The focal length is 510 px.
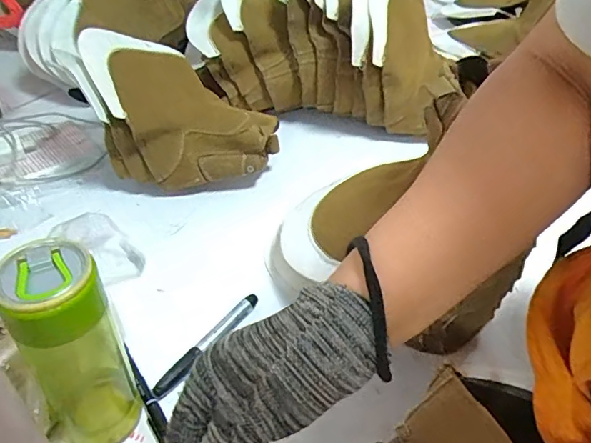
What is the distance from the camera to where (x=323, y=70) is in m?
0.76

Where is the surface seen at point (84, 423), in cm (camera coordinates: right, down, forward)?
(-17.3, 16.5, 41.7)

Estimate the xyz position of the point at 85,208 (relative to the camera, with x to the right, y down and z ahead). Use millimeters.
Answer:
(-278, -17, 673)

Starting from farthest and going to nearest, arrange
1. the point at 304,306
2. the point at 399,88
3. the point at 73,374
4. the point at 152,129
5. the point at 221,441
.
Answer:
1. the point at 399,88
2. the point at 152,129
3. the point at 73,374
4. the point at 304,306
5. the point at 221,441

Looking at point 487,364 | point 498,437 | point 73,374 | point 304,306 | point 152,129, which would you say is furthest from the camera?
point 152,129

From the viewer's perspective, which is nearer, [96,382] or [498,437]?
[498,437]

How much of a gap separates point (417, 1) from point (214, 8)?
0.34 m

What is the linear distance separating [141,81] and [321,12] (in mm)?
282

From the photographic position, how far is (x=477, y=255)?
27.9cm

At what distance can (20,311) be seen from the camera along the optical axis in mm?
300

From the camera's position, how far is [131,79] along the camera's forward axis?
644 millimetres

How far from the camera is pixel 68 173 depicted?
0.71 m

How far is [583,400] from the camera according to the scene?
1.301 ft

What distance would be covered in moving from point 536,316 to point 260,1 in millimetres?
664

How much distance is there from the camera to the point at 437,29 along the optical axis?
1078 millimetres

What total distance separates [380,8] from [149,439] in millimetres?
584

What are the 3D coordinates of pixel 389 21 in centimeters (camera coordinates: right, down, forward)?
(12.9, -27.4, 70.5)

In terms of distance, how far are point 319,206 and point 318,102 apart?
0.974 feet

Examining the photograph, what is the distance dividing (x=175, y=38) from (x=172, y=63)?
0.22m

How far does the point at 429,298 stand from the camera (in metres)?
0.27

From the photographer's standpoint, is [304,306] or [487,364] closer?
[304,306]

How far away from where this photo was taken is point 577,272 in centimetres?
43.8

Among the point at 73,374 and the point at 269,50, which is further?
the point at 269,50
